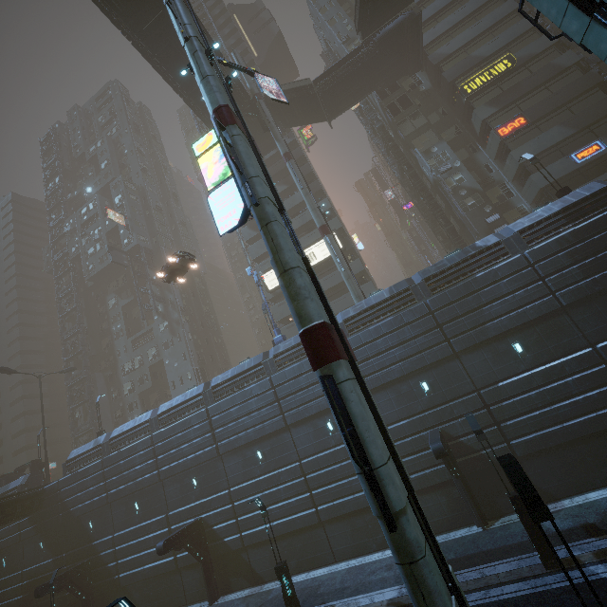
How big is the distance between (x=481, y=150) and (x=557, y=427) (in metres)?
28.4

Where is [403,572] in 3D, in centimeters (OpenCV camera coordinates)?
(208, 559, 631)

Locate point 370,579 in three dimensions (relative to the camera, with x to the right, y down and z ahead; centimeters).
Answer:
(337, 1393, 1529)

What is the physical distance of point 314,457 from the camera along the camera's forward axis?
19.9m

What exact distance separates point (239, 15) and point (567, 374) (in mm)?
73997

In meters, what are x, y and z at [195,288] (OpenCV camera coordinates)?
(-18.90, -2.58, 53.28)

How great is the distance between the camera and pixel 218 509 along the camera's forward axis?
21.8 m

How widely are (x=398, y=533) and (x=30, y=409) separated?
73115mm

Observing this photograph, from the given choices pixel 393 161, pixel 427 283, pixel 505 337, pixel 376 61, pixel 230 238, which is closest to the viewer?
pixel 505 337

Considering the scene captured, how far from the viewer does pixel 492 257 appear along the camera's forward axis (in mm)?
18656

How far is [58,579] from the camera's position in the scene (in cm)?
2292

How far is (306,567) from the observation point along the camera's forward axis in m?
19.0

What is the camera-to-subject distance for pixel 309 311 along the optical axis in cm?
816

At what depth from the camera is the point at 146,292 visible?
48188 millimetres

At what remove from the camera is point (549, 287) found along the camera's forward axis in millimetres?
17031

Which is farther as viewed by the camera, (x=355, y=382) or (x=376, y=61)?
(x=376, y=61)

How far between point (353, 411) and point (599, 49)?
12.1 m

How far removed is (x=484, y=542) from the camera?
47.2ft

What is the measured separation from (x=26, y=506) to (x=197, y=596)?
18.4 meters

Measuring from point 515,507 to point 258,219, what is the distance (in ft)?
48.0

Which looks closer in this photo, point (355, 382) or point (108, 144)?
point (355, 382)

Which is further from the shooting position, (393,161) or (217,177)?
(393,161)

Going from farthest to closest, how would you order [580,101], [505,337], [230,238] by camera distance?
[230,238]
[580,101]
[505,337]
